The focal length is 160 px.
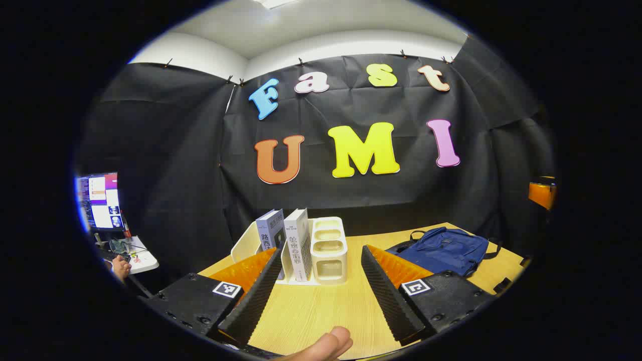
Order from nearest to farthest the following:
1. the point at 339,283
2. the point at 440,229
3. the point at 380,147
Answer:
the point at 339,283 → the point at 440,229 → the point at 380,147

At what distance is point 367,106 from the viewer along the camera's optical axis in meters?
0.718

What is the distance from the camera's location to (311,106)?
794mm

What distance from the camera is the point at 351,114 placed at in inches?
29.23

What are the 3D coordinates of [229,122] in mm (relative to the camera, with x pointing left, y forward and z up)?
(610, 867, 458)

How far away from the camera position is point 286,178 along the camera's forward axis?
806 mm

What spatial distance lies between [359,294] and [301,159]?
707mm

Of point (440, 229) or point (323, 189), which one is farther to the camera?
point (323, 189)

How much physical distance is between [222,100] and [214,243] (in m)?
1.114

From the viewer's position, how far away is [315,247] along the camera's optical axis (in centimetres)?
40.4

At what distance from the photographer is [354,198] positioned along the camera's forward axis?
74.3cm

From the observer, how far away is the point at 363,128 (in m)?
0.726

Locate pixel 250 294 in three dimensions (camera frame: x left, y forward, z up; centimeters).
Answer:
(4.1, 6.3, -7.3)

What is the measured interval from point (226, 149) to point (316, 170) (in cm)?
59.7

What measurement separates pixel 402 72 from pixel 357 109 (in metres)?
0.451

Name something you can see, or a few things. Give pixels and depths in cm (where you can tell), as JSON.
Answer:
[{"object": "schoolbag", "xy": [444, 248], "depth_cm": 34.5}, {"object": "monitor", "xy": [99, 201]}, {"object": "cream bookshelf", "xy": [328, 251], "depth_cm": 39.5}]

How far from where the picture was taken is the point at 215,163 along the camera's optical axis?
82.8 cm

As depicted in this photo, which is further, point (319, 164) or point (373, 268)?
point (319, 164)
